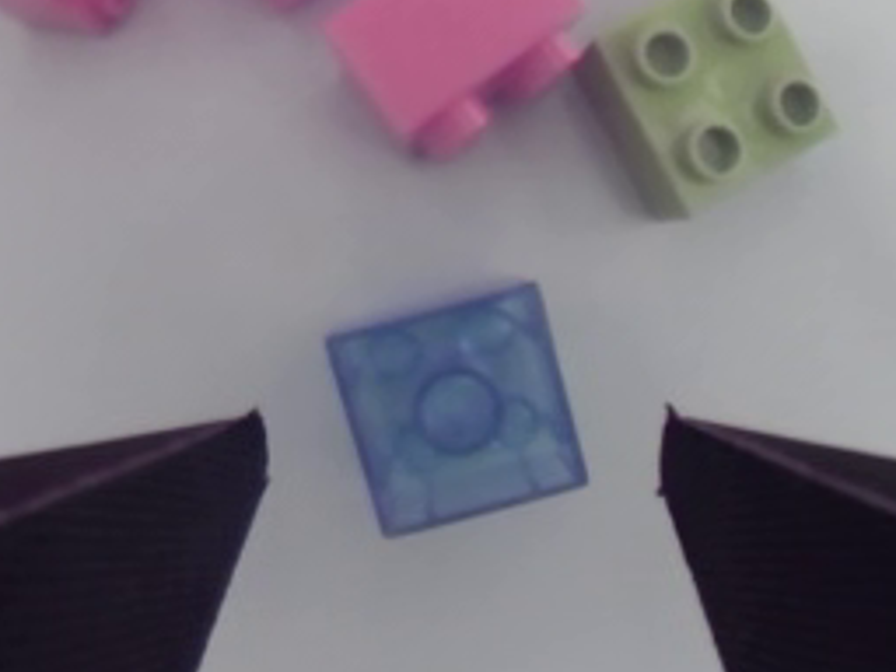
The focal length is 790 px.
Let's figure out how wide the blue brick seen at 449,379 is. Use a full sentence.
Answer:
Measured across, the blue brick seen at 449,379 comes to 1.2 in.
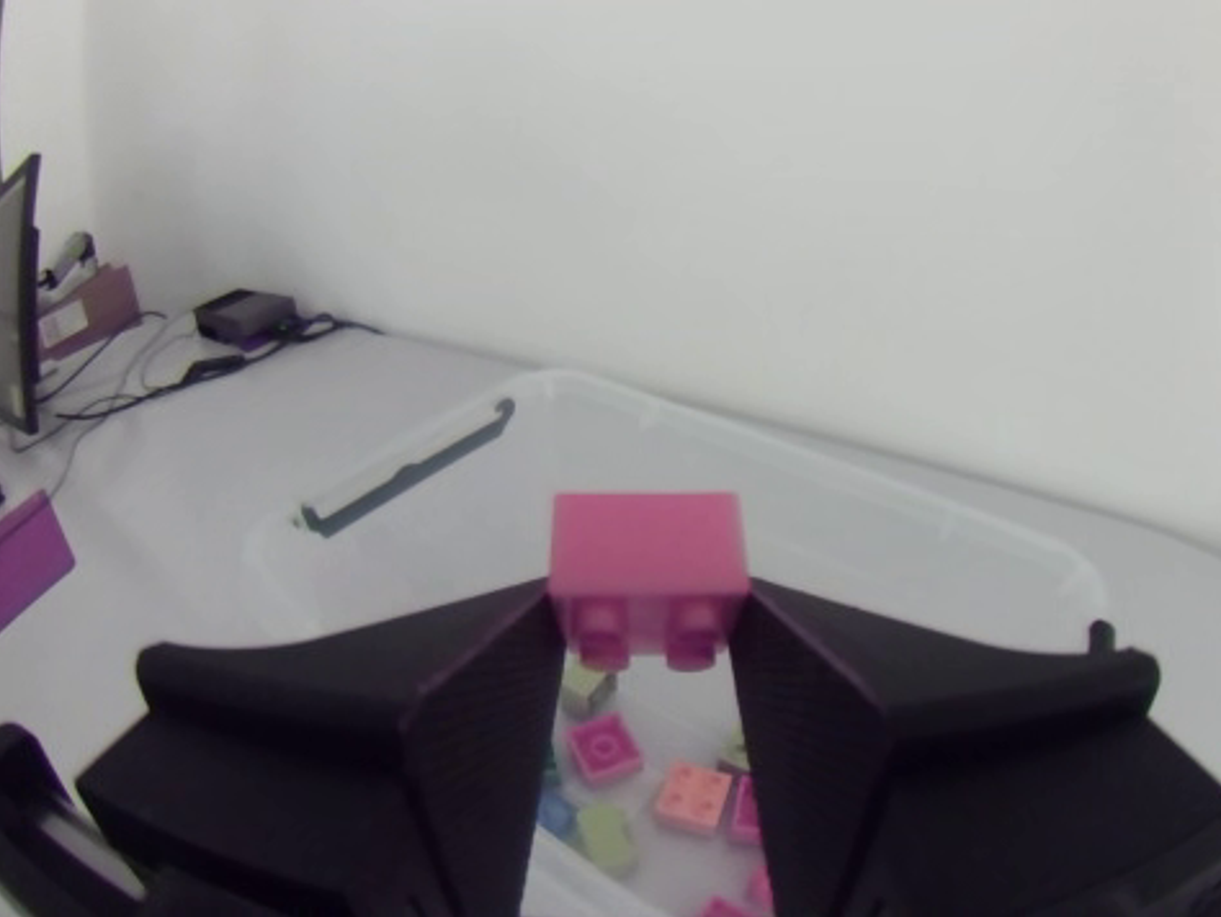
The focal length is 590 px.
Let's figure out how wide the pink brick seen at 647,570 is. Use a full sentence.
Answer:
Measured across, the pink brick seen at 647,570 comes to 1.3 in.
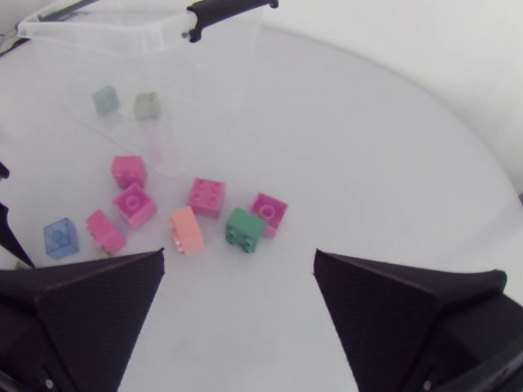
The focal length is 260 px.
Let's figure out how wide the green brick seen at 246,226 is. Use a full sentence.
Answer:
Measured across, the green brick seen at 246,226 comes to 1.2 in.
